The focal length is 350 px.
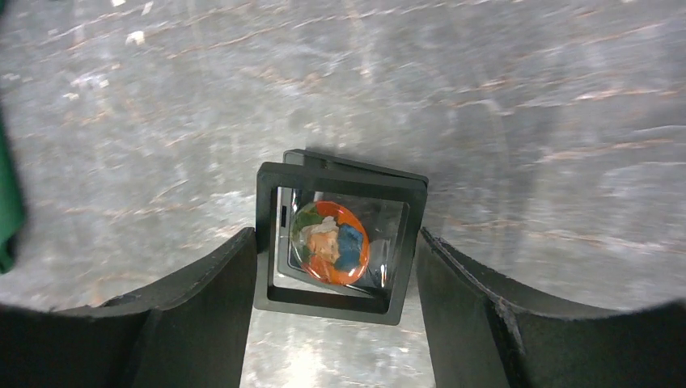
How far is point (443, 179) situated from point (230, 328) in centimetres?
11.0

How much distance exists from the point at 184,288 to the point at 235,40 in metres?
0.147

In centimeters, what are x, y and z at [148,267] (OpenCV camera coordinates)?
(-13.4, 5.0, 24.2)

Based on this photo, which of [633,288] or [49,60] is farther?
[49,60]

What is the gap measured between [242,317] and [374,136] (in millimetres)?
100

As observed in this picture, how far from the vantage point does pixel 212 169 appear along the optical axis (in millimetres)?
207

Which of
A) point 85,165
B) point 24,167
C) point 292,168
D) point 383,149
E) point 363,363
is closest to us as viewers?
point 292,168

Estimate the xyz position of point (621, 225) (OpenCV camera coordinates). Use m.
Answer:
(0.115, 0.012, 0.142)

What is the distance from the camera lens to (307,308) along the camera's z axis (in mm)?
162

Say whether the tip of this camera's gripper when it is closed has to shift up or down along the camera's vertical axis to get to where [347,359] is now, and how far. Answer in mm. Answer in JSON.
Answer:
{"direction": "down", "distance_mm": 77}

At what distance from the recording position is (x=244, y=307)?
0.118 meters

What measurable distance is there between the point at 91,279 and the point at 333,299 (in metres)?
0.215

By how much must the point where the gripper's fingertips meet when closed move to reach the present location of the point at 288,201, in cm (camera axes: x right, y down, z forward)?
(-2.2, -1.4, 0.6)

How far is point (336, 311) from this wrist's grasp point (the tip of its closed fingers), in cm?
3.9

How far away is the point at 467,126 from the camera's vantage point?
154 millimetres

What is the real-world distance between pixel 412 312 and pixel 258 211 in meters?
0.096

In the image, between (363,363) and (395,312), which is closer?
(395,312)

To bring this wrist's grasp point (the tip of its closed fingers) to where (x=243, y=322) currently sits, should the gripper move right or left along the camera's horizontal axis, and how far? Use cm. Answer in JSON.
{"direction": "left", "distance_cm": 3.1}

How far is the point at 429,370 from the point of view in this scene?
18.4 centimetres

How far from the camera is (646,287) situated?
143 millimetres

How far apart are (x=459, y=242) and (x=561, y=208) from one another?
0.148 ft

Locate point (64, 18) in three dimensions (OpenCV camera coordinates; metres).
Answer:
(-0.178, -0.114, 0.223)

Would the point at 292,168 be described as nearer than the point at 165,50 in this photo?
Yes

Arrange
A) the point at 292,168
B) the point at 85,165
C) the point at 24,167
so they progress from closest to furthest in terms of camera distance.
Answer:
the point at 292,168 → the point at 85,165 → the point at 24,167

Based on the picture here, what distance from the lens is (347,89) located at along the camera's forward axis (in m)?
0.169

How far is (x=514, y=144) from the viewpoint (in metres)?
0.149

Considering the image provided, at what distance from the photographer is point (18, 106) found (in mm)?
256
